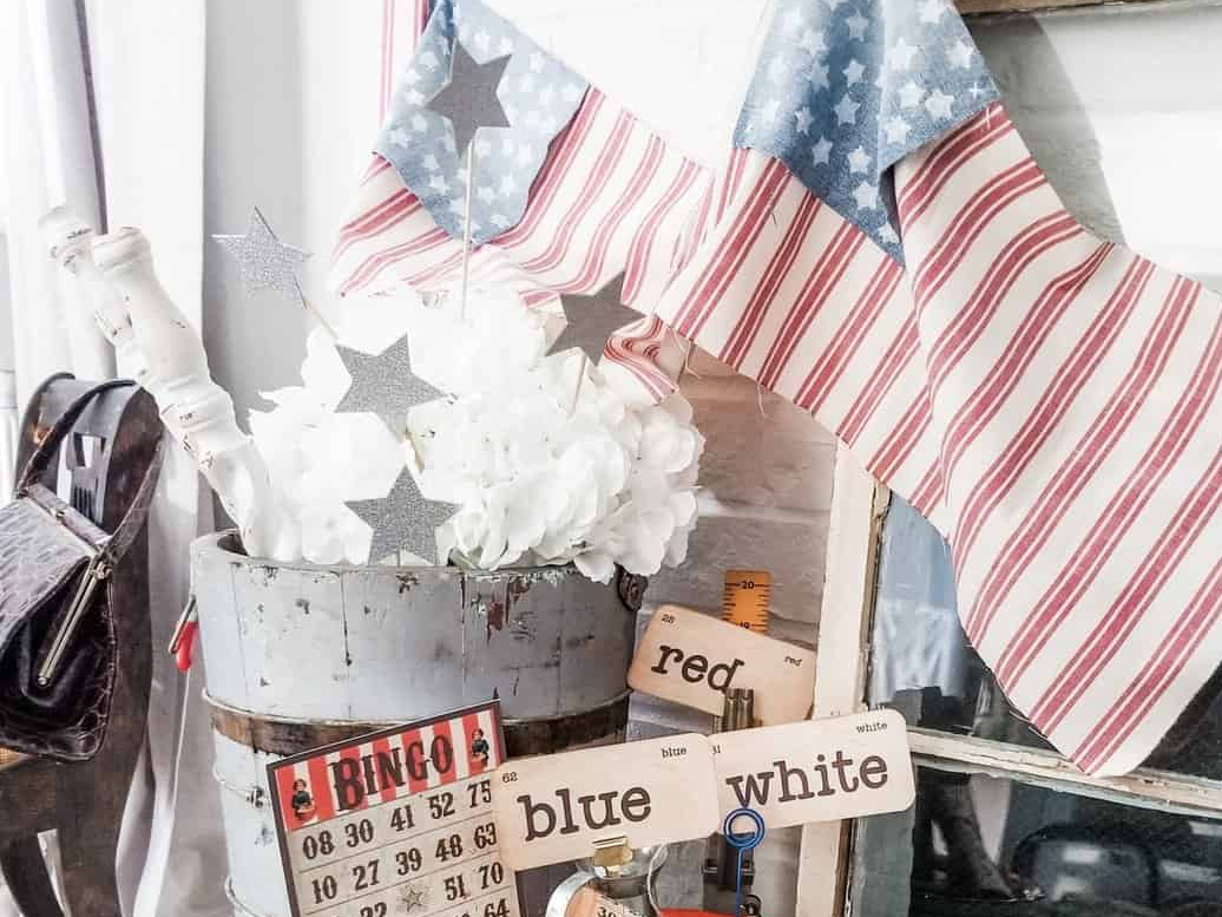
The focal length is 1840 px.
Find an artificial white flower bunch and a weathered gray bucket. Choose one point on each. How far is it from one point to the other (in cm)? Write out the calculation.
Artificial white flower bunch: at (486, 444), depth ≈ 89.5 cm
Weathered gray bucket: at (346, 690), depth ≈ 90.8 cm
Offset in the image plane ≈ 13.9 cm
Depth offset = 90.8 − 89.5 = 1.3 cm
Total distance = √(offset in the image plane² + depth offset²) = √(13.9² + 1.3²) = 14.0 cm
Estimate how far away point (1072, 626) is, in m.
0.902
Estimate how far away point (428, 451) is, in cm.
90.1
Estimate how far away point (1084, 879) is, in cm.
95.3
